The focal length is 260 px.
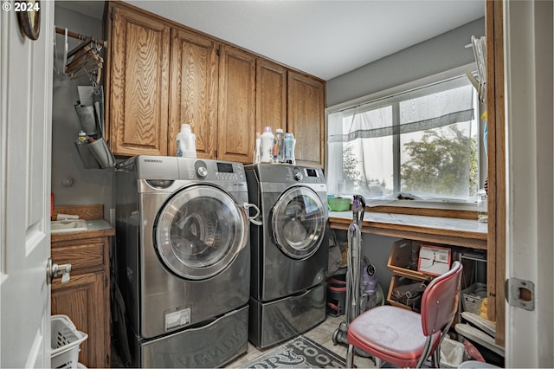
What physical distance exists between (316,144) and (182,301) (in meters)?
2.14

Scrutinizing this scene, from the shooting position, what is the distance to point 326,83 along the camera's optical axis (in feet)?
10.3

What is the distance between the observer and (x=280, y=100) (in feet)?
8.89

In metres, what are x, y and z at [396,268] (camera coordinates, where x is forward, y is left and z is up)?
(2.04, -0.92, -0.64)

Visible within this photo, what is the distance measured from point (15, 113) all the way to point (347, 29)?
2263 mm

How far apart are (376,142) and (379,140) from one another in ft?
0.13

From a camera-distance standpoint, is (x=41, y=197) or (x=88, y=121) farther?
(x=88, y=121)

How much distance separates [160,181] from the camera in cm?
149

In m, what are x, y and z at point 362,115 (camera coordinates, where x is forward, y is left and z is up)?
(2.83, -0.91, 0.74)

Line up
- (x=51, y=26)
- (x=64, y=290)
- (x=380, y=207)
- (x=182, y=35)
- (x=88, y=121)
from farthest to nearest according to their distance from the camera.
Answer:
(x=380, y=207) > (x=182, y=35) > (x=88, y=121) > (x=64, y=290) > (x=51, y=26)

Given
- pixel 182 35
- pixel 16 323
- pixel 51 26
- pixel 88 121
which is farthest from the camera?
pixel 182 35

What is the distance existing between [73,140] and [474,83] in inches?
103

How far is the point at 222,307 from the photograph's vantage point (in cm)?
170

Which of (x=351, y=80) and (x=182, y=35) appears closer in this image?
(x=182, y=35)

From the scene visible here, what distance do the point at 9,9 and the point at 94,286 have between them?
151cm

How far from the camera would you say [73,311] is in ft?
4.62

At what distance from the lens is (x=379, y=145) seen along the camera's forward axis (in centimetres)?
269

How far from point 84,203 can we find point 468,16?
10.5 ft

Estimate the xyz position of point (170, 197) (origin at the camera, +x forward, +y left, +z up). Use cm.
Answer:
(150, 61, -8)

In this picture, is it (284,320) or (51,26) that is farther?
(284,320)

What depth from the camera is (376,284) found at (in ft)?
7.64

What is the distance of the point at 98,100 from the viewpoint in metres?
1.82

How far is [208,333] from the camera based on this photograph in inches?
64.0
